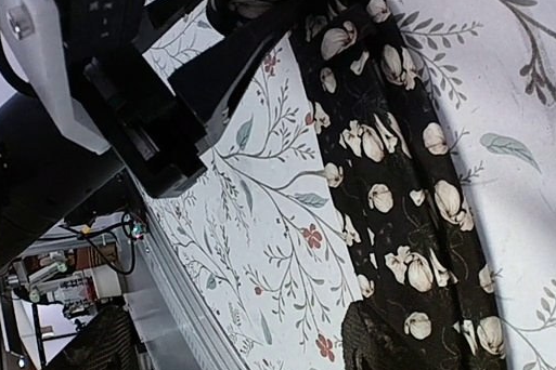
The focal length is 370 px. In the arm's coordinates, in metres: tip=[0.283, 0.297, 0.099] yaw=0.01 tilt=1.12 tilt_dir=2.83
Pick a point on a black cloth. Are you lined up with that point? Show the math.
Black cloth: at (410, 234)
Spot straight below the gripper: (414, 246)
Gap right in the picture ≈ -0.003 m
Gap up in the picture ≈ 0.004 m
Picture right, in the arm's axes = (cos(yaw), sin(yaw)) = (cos(0.01), sin(0.01)) = (1.000, 0.010)
Picture up, in the arm's axes = (-sin(yaw), cos(yaw)) = (-0.010, 1.000)
Move = gap right × picture right + gap up × picture up = -0.003 × (1.000, 0.010) + 0.004 × (-0.010, 1.000) = (-0.003, 0.004) m
New position = tip + move = (0.283, 0.297) + (-0.003, 0.004) = (0.280, 0.301) m
Length of the move = √((-0.003)² + 0.004²) = 0.005 m
Lined up (within 0.02 m)? 0.005 < 0.02, so yes
